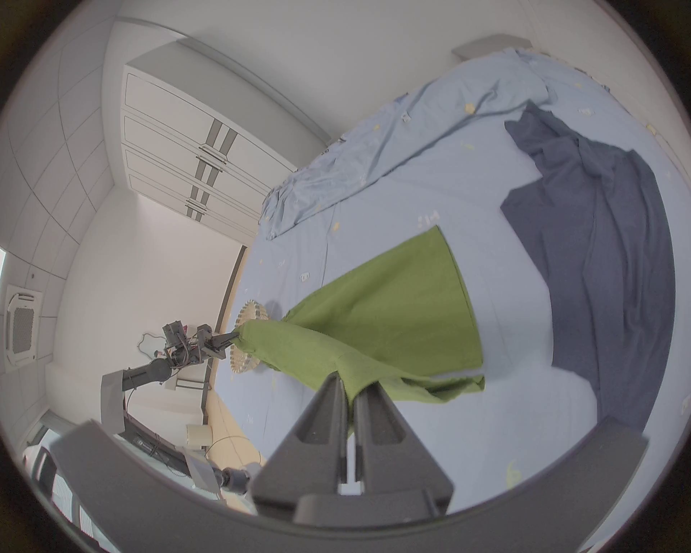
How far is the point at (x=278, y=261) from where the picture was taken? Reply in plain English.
The point at (x=278, y=261) sits 811mm from the camera.
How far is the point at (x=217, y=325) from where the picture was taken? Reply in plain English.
The point at (x=217, y=325) sits 2970mm from the camera.
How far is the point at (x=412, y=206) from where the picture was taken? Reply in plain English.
The point at (x=412, y=206) sits 402mm from the camera.
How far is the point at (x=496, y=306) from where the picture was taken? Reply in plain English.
The point at (x=496, y=306) sits 225mm from the camera.
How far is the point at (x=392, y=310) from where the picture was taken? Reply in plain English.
The point at (x=392, y=310) sits 331mm from the camera.
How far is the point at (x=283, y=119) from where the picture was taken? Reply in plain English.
The point at (x=283, y=119) sits 1108mm from the camera.
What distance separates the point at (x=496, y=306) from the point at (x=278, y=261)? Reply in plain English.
From the point at (x=496, y=306) to the point at (x=278, y=261) it is 794mm.
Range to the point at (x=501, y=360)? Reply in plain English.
The point at (x=501, y=360) has a depth from the camera of 194mm.
